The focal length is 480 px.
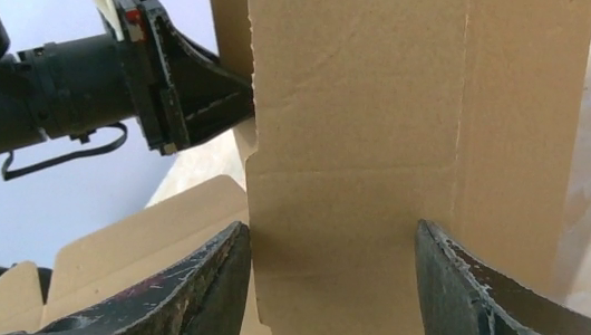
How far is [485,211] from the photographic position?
15.0 cm

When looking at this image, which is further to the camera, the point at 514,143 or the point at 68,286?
the point at 68,286

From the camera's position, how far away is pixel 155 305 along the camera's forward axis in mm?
85

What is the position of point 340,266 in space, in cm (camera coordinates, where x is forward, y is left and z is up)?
(14.7, -1.4, -3.0)

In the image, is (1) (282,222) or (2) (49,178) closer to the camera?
(1) (282,222)

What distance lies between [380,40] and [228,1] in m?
0.246

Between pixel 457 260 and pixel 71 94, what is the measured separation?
27.0 centimetres

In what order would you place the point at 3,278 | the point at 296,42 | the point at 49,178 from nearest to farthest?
the point at 296,42 → the point at 3,278 → the point at 49,178

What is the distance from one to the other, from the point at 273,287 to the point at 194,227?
274 millimetres

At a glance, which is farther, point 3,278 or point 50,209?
point 50,209

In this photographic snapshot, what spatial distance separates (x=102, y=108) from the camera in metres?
0.315

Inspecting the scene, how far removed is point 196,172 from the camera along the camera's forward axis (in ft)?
2.350

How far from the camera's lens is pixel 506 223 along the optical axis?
15.6 cm

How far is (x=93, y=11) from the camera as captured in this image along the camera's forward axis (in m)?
0.776

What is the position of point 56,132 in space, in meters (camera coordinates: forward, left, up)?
(0.313, 0.146, 0.022)

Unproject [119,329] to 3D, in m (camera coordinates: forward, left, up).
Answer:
(0.072, 0.025, -0.023)

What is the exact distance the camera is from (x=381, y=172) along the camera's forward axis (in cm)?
13.8

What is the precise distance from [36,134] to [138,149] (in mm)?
547

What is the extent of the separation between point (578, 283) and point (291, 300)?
0.479 ft

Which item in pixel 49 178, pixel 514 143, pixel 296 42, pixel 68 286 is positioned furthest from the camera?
pixel 49 178

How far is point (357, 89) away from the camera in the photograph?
0.131 meters

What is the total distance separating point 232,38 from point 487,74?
0.841 feet

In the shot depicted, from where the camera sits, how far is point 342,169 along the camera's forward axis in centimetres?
13.7
